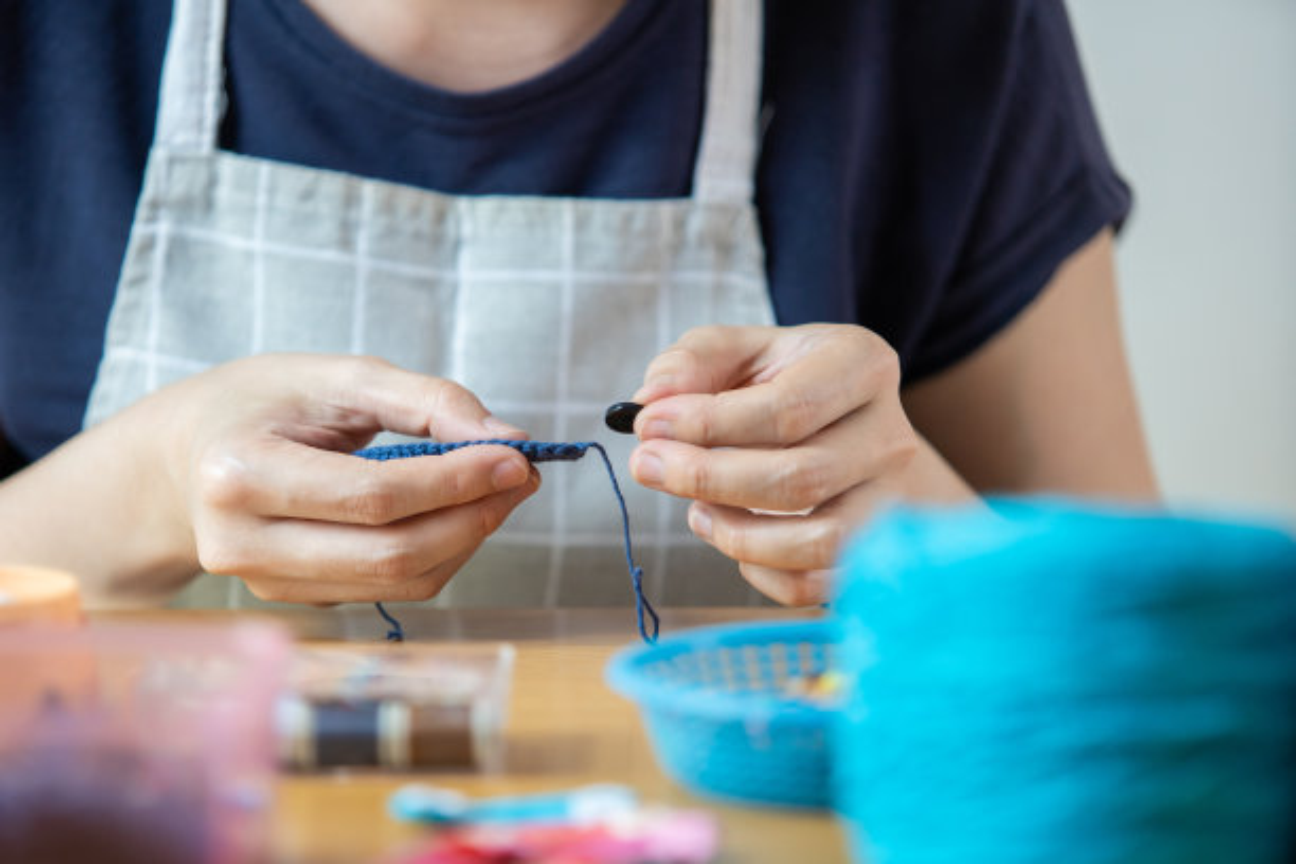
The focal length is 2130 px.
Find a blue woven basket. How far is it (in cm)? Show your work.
Location: (735, 710)
Endpoints: (619, 653), (826, 752)
Span in the image = sqrt((826 - 619)^2 + (752 - 653)^2) = 229 px
Actual span ≈ 6.0 cm
Distance = focal length * actual span / span in the image = 2130 * 6.0 / 229 = 55.8 cm
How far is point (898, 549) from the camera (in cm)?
48.0
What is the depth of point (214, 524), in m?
0.79
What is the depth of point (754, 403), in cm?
75.3
